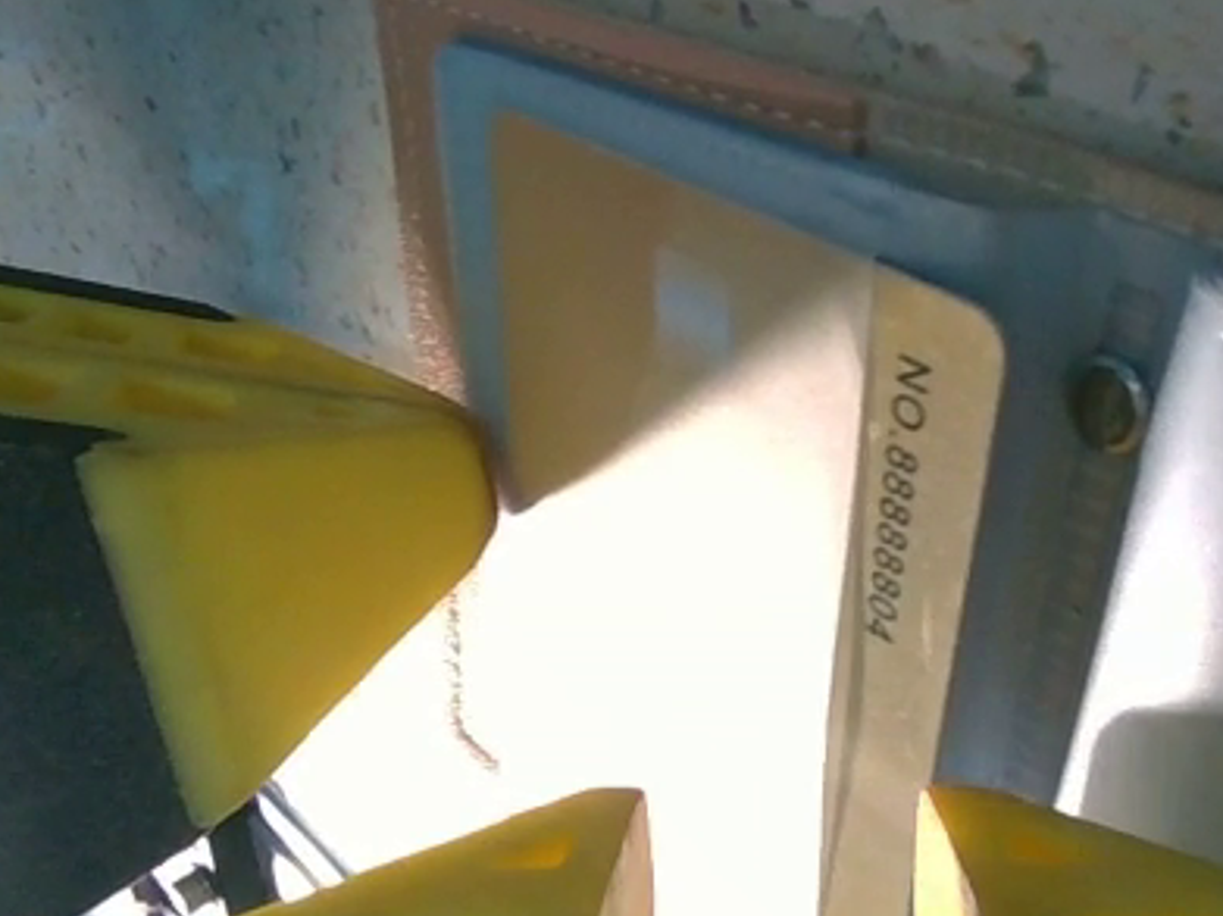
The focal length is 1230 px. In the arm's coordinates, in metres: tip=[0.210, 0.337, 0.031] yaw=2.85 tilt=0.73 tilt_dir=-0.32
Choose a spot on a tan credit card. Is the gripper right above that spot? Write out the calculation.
Tan credit card: at (667, 570)
Spot straight below the gripper: (847, 792)
Gap right in the picture: about -0.020 m
Gap up in the picture: about 0.013 m
Picture right, in the arm's axes = (cos(yaw), sin(yaw)) = (cos(2.85), sin(2.85)) = (-0.958, 0.287)
Picture up, in the arm's axes = (-sin(yaw), cos(yaw)) = (-0.287, -0.958)
Move = gap right * picture right + gap up * picture up = -0.020 * (-0.958, 0.287) + 0.013 * (-0.287, -0.958) = (0.015, -0.018) m
New position = tip + move = (0.210, 0.337) + (0.015, -0.018) = (0.225, 0.319) m
Distance to move = sqrt(0.015^2 + (-0.018)^2) = 0.023 m
Lined up (within 0.02 m)? 0.023 >= 0.02, so no
